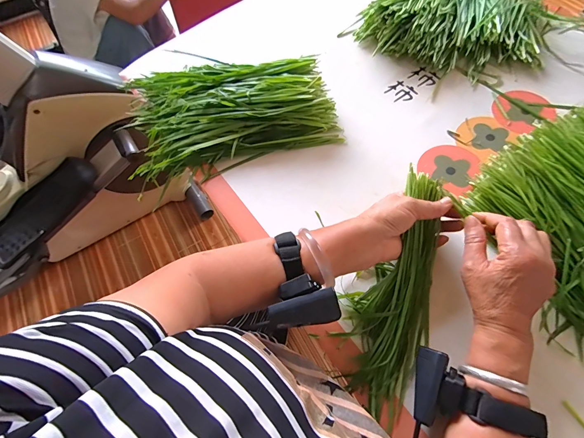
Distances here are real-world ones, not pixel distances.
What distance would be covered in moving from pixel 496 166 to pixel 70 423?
1.590 ft

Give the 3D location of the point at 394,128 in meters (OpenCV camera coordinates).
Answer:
(0.168, -0.148, 0.508)

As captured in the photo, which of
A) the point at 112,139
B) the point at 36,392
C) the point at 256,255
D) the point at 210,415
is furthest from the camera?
the point at 112,139

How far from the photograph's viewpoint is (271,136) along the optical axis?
496 millimetres

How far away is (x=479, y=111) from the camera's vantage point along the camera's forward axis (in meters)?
0.516

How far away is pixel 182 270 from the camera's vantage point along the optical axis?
29.6 cm

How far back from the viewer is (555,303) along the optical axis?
35.6 centimetres

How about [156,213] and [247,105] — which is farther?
[156,213]

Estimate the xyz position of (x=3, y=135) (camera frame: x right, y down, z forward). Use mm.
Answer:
(-740, -215, 795)

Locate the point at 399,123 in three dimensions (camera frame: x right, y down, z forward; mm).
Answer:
(177, -157, 511)

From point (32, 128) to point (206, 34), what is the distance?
51.4 centimetres

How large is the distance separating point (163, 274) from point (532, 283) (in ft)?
1.162

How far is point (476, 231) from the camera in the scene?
0.340 m

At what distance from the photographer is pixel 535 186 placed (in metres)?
0.372

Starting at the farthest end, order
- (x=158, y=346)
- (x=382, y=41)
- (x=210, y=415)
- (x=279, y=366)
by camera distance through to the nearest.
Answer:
(x=382, y=41) > (x=279, y=366) > (x=158, y=346) > (x=210, y=415)

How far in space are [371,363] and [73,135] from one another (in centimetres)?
92.8

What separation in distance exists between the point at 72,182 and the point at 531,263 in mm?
982

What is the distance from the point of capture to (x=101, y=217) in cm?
109.5

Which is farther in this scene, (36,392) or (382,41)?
(382,41)

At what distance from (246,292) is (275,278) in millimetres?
32

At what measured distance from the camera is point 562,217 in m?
0.356

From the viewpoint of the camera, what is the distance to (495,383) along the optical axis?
0.292 meters

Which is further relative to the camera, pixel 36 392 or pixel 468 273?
pixel 468 273
